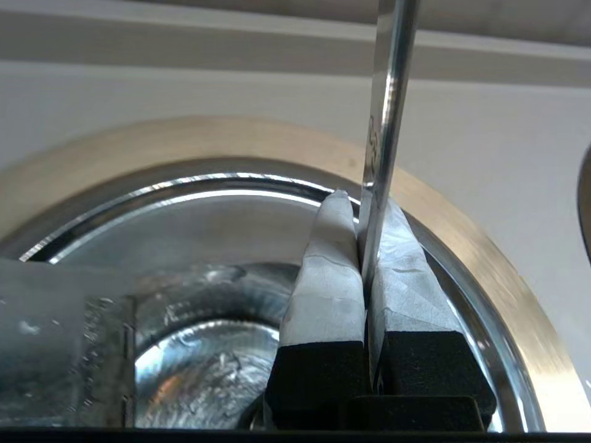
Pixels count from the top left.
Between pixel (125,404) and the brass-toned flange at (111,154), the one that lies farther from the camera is the brass-toned flange at (111,154).
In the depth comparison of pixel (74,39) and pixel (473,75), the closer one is pixel (74,39).
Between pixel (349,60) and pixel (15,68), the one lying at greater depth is pixel (349,60).
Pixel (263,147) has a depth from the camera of 22.4 cm.
